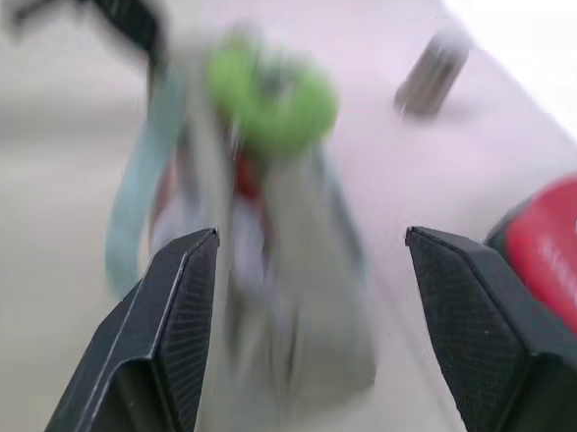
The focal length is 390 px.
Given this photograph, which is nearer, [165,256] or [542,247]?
[165,256]

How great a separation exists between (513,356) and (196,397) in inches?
2.17

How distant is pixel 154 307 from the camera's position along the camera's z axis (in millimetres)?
64

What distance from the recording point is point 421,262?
98mm

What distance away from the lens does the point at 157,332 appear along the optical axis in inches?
2.33

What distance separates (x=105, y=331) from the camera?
6.1cm

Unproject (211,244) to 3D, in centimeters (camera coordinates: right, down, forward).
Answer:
(-1.9, 0.7, 9.4)

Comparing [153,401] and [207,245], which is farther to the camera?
[207,245]

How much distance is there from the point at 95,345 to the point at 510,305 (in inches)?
2.62

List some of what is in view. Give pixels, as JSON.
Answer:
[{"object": "keychain", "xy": [271, 97]}]

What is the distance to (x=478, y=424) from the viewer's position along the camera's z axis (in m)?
0.07

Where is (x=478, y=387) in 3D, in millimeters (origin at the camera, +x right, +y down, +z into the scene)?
(34, 31, 69)

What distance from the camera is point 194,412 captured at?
0.07 meters

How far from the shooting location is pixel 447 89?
492mm

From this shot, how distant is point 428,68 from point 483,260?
44.2 centimetres

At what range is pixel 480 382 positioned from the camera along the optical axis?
2.70 inches
